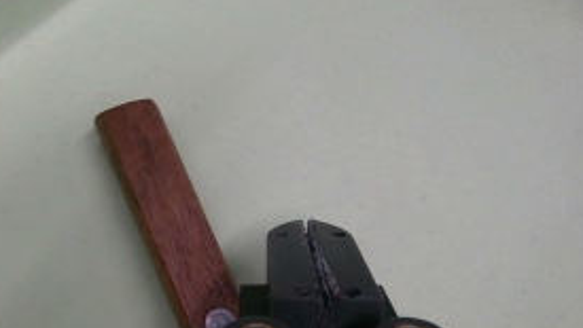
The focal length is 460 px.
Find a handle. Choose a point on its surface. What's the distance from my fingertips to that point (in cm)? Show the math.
Where the fingertips would meet: at (304, 261), depth ≈ 11.4 cm
Handle: at (170, 216), depth ≈ 10.9 cm
Ahead = object depth − fingertip depth = 10.9 − 11.4 = -0.5 cm
Right of the fingertips ≈ -3.2 cm
Down from the fingertips ≈ -1.1 cm
Total distance = √(ahead² + right² + down²) = √((-0.5)² + (-3.2)² + (-1.1)²) = 3.4 cm
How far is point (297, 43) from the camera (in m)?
0.15
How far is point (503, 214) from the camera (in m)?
0.14
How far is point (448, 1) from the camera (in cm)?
17.4
